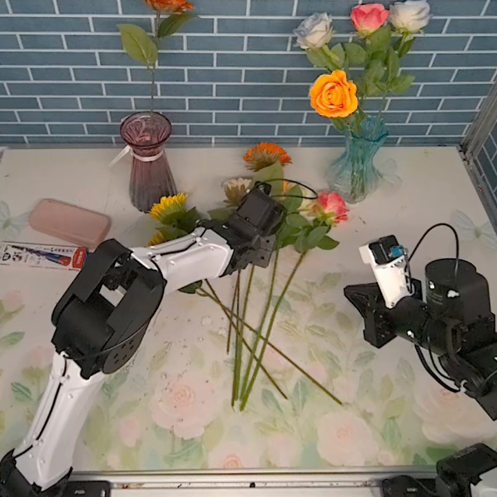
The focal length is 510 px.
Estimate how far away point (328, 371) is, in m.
0.893
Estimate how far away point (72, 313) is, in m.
0.576
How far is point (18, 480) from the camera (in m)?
0.643
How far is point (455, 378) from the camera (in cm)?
58.4
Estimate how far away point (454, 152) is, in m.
1.249
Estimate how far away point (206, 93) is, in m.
1.146
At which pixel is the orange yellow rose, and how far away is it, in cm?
(332, 94), 82.7 cm
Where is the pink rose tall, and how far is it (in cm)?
(375, 59), 97.0 cm
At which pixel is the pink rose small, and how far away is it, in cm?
(331, 208), 107.2 cm
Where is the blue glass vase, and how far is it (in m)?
(355, 174), 1.083 m
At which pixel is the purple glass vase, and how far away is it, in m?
(148, 132), 1.011 m
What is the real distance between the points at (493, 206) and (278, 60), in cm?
61.8
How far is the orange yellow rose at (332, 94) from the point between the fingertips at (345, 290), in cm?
31.4
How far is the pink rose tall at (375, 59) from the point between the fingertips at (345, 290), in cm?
45.6
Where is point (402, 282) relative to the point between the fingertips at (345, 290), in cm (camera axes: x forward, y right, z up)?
-10.5, 4.9, 3.1
